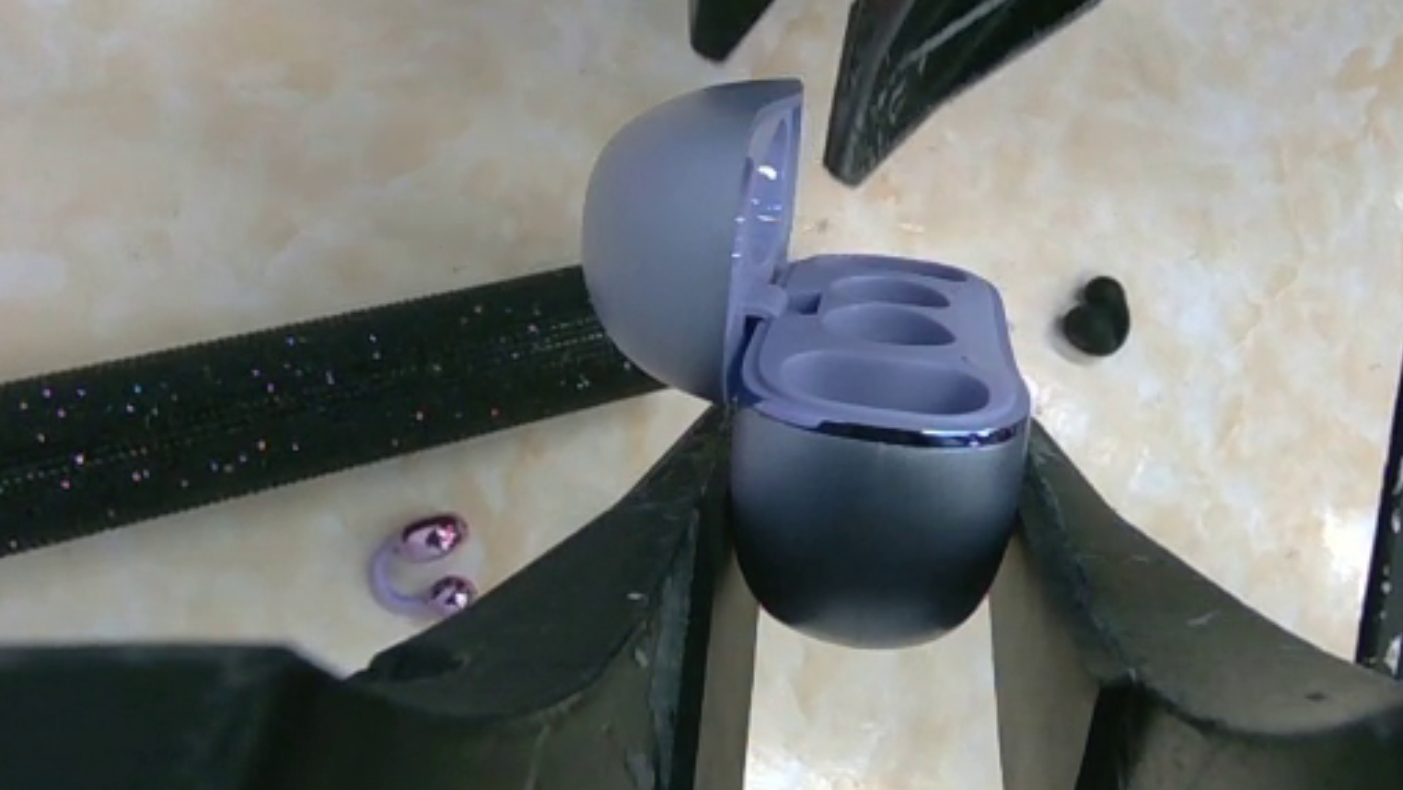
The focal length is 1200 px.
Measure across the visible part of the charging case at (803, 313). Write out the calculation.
Actual span ≈ 5.9 cm
Edges: (681, 96), (971, 612)
Span in pixels = √((971 − 681)² + (612 − 96)²) = 592 px
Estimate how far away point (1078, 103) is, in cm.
42.6
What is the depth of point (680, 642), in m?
0.078
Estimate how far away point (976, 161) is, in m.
0.405
